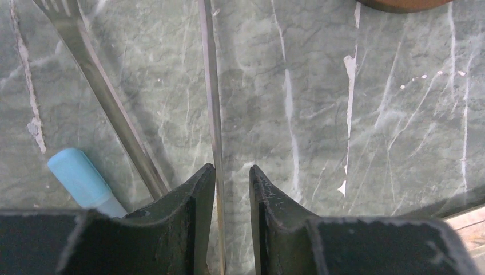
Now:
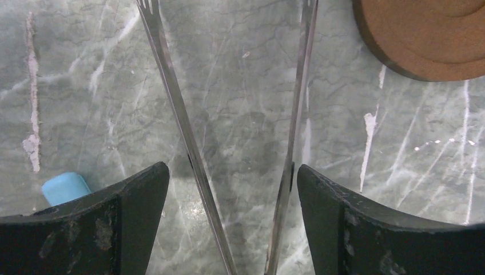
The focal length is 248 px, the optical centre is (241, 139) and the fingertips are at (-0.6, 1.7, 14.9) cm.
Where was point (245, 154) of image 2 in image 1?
[229, 112]
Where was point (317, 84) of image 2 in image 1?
[291, 32]
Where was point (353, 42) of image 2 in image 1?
out of view
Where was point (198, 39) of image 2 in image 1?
[169, 3]
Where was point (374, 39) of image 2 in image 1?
out of view
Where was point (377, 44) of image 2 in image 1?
out of view
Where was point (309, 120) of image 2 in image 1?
[287, 70]
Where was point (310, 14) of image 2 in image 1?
out of view
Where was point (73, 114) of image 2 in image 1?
[66, 94]
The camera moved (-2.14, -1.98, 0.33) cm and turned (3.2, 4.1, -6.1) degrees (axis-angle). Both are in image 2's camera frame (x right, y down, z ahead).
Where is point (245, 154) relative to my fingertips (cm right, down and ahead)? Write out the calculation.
Match in image 1: (229, 112)
Lens distortion: small
Corrected for the turn = (229, 112) rotated by (-3.2, -4.1, 6.1) degrees = (213, 124)
Parallax in x = 213 - 245 = -32 px
Pixels from centre = 213 - 241 = -28 px
Depth = (focal length · move right - pixels from centre · move ahead) / parallax = (248 · (-2.14) - (-28) · 0.33) / (-32) = (-530.72 - (-9.24)) / (-32) = -521.48 / (-32) = 16.3 cm
Right of the camera = (x - centre x) · depth / focal length = (245 - 241) · 16.3 / 248 = 0.3 cm
Down from the camera = (y - centre y) · depth / focal length = (154 - 139) · 16.3 / 248 = 1.0 cm
From the fingertips = (right, down, depth) - fingertips = (0.3, 1.0, 16.3) - (-0.6, 1.7, 14.9) = (0.9, -0.7, 1.4) cm
Would closing now pinch that exact spot? maybe
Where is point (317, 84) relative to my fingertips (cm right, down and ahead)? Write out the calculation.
Match in image 1: (291, 32)
Lens distortion: small
Corrected for the turn = (291, 32) rotated by (-3.2, -4.1, 6.1) degrees = (282, 54)
Parallax in x = 282 - 317 = -35 px
Pixels from centre = 282 - 241 = 41 px
Depth = (focal length · move right - pixels from centre · move ahead) / parallax = (248 · (-2.14) - 41 · 0.33) / (-35) = (-530.72 - 13.53) / (-35) = -544.25 / (-35) = 15.6 cm
Right of the camera = (x - centre x) · depth / focal length = (317 - 241) · 15.6 / 248 = 4.8 cm
Down from the camera = (y - centre y) · depth / focal length = (84 - 139) · 15.6 / 248 = -3.5 cm
From the fingertips = (right, down, depth) - fingertips = (4.8, -3.5, 15.6) - (-0.6, 1.7, 14.9) = (5.4, -5.2, 0.7) cm
Would closing now pinch that exact spot? no
